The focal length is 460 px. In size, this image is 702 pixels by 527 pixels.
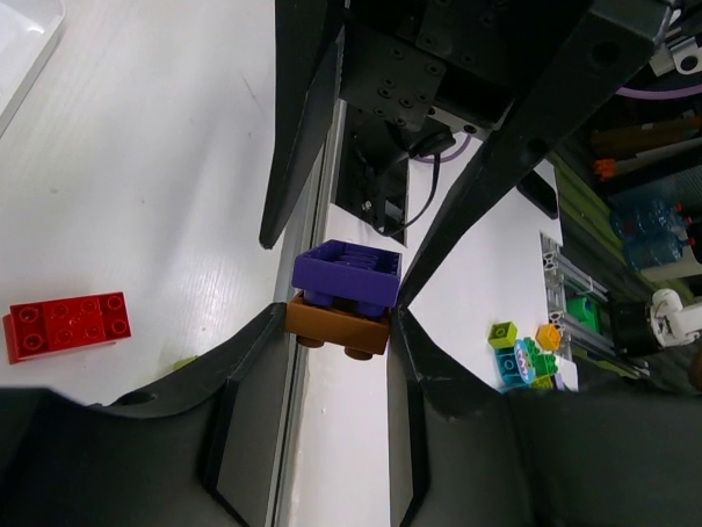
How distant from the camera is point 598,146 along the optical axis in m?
4.31

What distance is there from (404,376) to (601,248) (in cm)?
442.6

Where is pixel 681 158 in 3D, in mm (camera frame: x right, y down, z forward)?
(2886, -917, 3952)

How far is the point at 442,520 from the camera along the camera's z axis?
0.210 feet

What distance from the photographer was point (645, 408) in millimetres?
34

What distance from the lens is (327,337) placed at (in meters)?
0.14

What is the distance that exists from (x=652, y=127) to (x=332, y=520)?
4.77 m

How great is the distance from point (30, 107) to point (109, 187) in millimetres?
76

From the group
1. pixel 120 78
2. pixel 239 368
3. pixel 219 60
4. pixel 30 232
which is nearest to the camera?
pixel 239 368

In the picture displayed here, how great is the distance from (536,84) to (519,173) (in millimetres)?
29

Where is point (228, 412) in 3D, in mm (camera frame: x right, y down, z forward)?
(-21, 25, 77)

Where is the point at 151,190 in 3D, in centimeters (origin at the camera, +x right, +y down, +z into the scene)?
(-16.7, -6.0, 37.8)

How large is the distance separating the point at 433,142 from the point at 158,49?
282 millimetres

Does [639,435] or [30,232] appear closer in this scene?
[639,435]

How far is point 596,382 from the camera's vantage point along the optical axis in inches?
34.27

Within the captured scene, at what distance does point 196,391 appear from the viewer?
0.08 m

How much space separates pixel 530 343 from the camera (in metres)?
0.72

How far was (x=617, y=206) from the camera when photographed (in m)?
4.37

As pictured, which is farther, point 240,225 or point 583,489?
point 240,225

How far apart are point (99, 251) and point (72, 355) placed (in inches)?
3.07

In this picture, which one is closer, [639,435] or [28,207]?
[639,435]

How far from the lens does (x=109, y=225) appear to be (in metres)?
0.35

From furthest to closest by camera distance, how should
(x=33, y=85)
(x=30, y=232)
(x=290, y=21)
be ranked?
(x=33, y=85) > (x=30, y=232) > (x=290, y=21)
